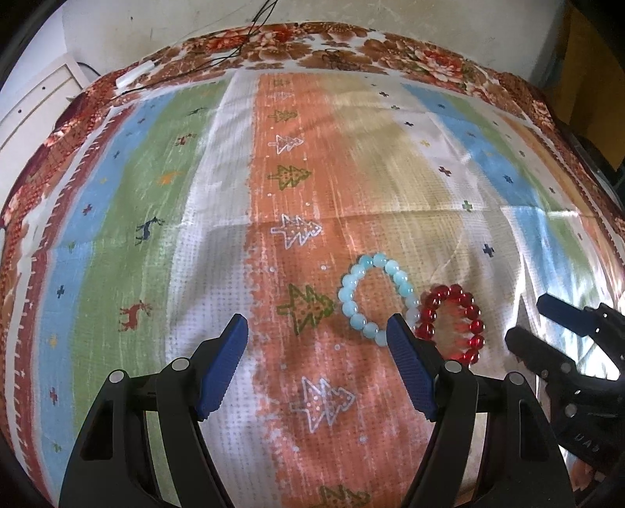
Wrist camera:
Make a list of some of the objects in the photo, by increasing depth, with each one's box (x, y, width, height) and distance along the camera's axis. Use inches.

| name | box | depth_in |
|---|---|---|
| light blue bead bracelet | [338, 252, 82, 95] | 6.4 |
| red bead bracelet | [415, 284, 70, 81] | 6.9 |

